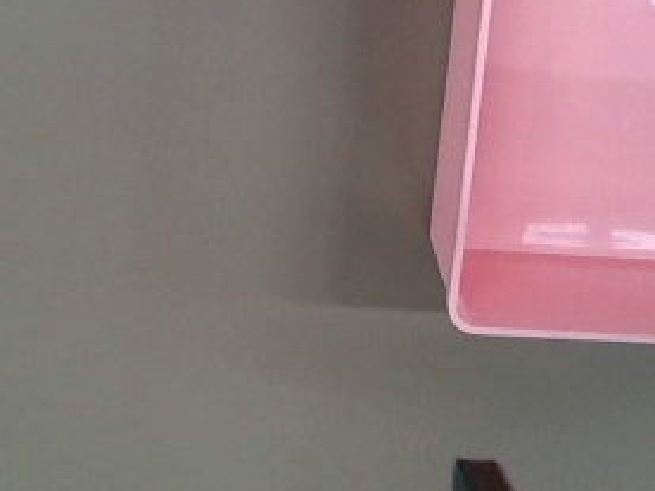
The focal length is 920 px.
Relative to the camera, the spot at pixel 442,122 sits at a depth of 534 millimetres.
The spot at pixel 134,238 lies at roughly 543 millimetres from the camera.
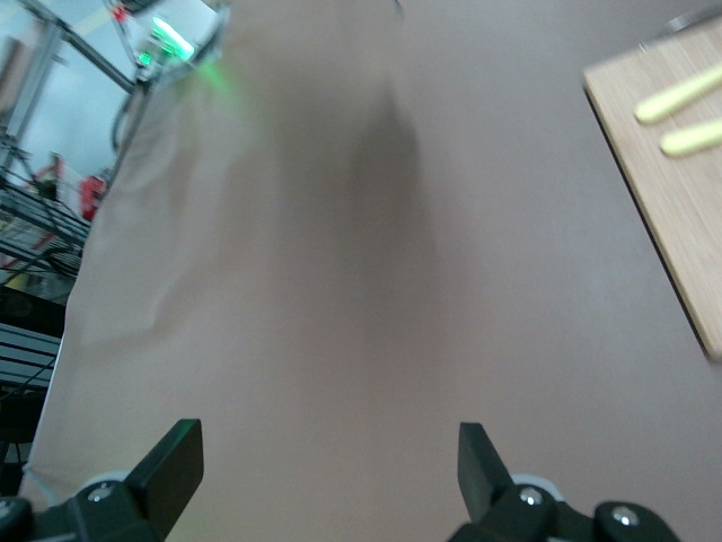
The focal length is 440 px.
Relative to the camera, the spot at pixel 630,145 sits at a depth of 442 millimetres.
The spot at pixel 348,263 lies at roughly 546 millimetres from the camera.
